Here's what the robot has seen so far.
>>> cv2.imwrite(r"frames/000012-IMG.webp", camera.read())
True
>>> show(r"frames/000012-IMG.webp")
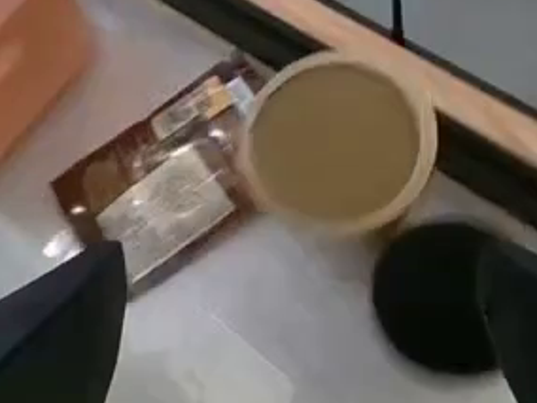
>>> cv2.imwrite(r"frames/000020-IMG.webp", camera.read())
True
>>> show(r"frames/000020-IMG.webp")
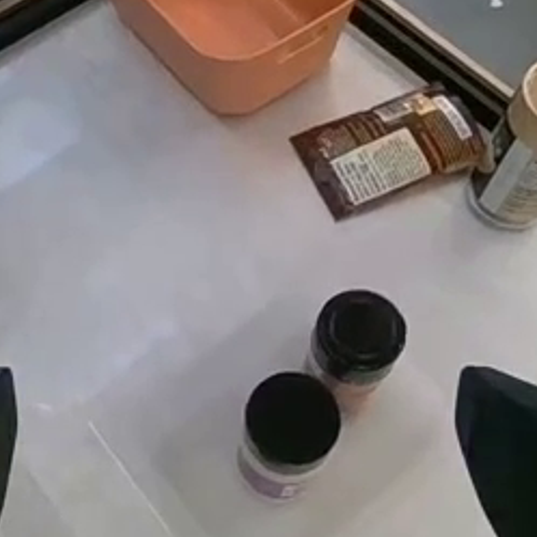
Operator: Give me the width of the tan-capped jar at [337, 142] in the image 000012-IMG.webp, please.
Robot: I'd estimate 5.9 cm.
